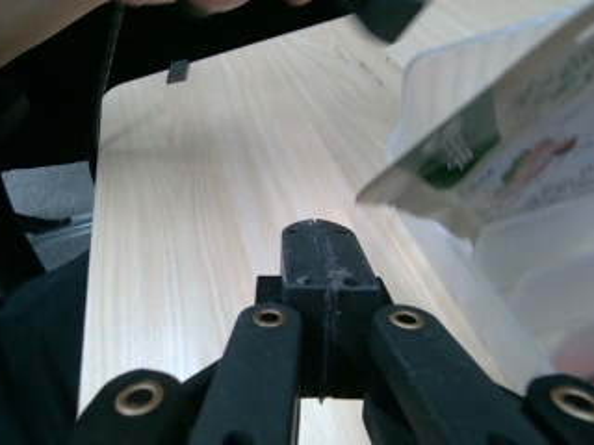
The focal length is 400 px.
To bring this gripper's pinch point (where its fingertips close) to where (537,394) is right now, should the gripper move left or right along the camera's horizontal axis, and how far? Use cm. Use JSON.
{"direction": "right", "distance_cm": 3.1}

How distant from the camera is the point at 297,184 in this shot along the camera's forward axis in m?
0.29

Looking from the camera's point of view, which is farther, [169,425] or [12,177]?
[12,177]

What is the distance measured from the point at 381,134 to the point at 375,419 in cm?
27.0

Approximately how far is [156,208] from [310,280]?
0.24 metres

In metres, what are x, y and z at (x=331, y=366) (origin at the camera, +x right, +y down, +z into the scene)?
(0.007, 0.029, 0.082)

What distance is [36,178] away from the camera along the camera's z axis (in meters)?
1.41

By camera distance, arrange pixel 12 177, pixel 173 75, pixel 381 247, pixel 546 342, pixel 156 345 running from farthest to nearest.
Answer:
pixel 12 177 → pixel 173 75 → pixel 381 247 → pixel 156 345 → pixel 546 342

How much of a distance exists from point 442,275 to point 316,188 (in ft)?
0.35

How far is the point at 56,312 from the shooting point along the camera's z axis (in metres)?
0.28

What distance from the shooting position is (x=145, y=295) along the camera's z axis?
245mm

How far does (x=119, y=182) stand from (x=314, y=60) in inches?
8.99

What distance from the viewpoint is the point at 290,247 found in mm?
96

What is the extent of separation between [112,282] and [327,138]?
191mm

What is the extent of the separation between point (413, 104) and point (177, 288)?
0.17 meters

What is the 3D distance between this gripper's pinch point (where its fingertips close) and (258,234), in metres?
0.15

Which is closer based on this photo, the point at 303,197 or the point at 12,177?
the point at 303,197

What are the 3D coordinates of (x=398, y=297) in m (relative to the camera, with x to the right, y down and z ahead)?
(0.054, 0.041, 0.221)

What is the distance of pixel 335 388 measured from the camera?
0.272 feet

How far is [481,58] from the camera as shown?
221 millimetres

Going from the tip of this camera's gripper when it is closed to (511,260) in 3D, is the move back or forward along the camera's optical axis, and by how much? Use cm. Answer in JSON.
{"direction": "forward", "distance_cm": 10.2}

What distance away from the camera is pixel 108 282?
25.5 cm

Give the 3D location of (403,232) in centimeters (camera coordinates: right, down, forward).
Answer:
(6.5, 0.6, 25.0)

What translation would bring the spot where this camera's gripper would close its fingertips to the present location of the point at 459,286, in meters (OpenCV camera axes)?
(0.075, 0.022, 0.085)

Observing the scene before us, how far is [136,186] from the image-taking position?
12.39 inches

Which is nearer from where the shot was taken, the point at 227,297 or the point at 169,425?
the point at 169,425

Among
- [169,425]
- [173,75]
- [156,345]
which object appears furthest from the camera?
[173,75]
